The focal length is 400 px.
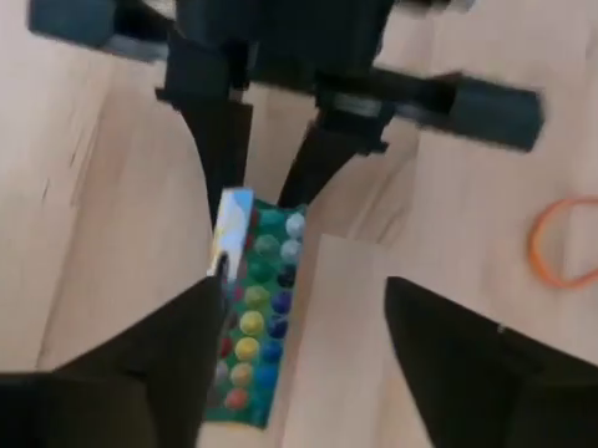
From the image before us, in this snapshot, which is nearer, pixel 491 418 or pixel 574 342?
pixel 491 418

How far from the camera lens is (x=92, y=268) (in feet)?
0.710

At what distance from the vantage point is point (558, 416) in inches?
2.09

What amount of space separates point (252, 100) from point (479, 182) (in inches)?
5.52

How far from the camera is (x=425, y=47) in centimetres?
25.0

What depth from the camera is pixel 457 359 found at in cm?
7.4

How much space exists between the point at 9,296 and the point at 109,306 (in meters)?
0.056

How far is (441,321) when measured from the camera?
78mm

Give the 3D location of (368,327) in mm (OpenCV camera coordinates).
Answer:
(38, 57, 225)

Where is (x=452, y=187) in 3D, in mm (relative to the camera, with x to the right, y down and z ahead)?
(88, -21, 239)

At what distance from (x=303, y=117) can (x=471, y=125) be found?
0.369ft

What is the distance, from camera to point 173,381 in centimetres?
6.8

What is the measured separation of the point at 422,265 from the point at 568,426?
0.184m

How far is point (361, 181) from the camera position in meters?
0.235

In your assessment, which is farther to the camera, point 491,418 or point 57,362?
point 57,362

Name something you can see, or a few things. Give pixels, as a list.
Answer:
- box (256, 310)

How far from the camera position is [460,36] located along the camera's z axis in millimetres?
252

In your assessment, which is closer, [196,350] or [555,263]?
[196,350]
